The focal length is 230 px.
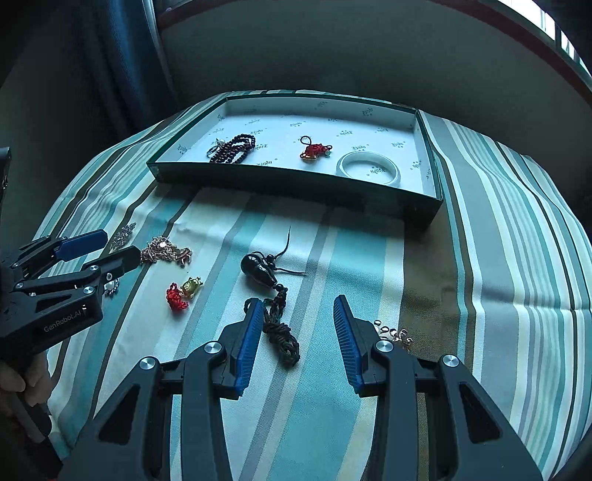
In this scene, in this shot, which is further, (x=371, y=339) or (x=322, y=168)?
(x=322, y=168)

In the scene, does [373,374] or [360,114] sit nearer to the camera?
[373,374]

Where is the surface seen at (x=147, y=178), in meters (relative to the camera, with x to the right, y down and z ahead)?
(-0.223, -0.103, 0.269)

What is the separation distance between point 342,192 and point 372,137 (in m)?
0.150

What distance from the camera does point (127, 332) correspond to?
145mm

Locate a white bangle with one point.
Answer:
(367, 170)

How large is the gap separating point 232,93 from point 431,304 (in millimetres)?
645

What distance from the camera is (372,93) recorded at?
56.8 centimetres

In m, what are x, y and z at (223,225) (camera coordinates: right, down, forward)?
(-0.069, -0.021, 0.201)

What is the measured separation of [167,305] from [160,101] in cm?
88.7

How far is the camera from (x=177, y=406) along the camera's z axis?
0.110 meters

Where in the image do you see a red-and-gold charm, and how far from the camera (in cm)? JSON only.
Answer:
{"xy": [313, 151], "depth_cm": 23.2}

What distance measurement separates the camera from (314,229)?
0.191 m

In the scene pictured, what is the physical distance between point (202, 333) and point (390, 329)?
0.133m

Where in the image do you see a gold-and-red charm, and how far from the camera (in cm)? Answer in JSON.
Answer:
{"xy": [183, 291], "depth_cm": 16.0}

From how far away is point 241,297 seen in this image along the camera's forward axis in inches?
6.37

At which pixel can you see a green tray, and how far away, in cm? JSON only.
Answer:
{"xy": [296, 182], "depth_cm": 19.4}

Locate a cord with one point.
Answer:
(281, 336)

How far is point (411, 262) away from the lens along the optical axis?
0.543 ft

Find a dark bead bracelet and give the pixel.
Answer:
[232, 147]

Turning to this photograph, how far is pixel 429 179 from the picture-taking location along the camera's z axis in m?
0.195

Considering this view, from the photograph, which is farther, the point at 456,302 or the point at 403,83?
the point at 403,83

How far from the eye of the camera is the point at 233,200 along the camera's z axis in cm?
22.0
